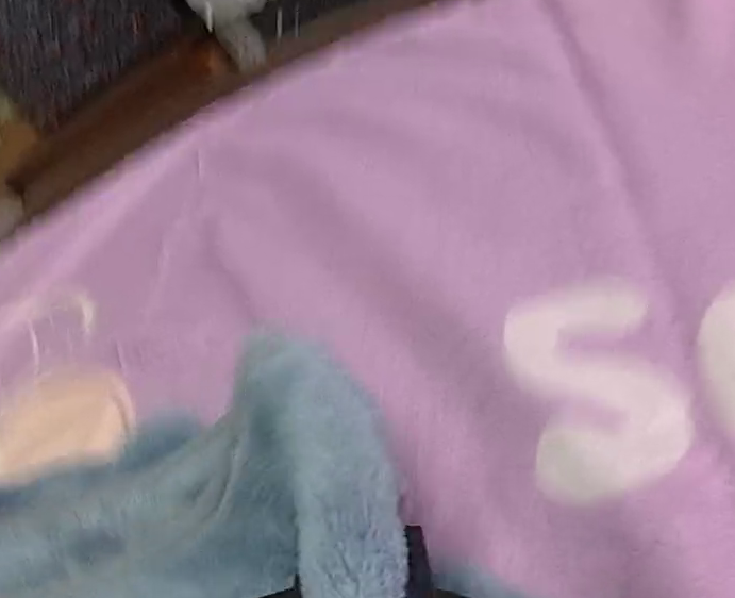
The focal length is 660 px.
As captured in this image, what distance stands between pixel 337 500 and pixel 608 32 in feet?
0.929

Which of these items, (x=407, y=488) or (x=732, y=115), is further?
(x=732, y=115)

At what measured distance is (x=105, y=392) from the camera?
29.1 cm

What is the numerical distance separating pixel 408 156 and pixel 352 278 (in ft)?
0.254

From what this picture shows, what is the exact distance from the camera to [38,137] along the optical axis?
1441mm

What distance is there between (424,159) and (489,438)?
0.507ft

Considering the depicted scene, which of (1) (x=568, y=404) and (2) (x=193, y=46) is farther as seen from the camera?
(2) (x=193, y=46)

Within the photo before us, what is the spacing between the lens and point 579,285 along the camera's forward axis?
19.5 cm

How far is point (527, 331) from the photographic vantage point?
19.2 centimetres

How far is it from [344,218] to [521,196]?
0.269 ft

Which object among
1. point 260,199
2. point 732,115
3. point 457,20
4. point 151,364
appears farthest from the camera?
point 457,20

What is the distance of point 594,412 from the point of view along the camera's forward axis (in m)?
0.161

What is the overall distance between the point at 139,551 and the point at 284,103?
12.99 inches

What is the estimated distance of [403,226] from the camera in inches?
10.19

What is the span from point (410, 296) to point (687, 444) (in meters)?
0.111

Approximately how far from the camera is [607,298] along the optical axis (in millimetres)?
186

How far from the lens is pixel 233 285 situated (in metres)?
0.295

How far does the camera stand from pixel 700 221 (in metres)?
0.188

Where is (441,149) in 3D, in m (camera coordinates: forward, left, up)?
(0.288, -0.033, 0.068)

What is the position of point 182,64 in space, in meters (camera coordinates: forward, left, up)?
(1.153, 0.345, 0.452)

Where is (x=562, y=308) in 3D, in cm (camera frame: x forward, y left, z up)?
(19.2, -5.9, -0.2)

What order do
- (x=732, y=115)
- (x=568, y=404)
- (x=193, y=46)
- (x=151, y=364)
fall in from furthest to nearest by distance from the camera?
(x=193, y=46) > (x=151, y=364) > (x=732, y=115) > (x=568, y=404)

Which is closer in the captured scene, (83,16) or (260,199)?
(260,199)
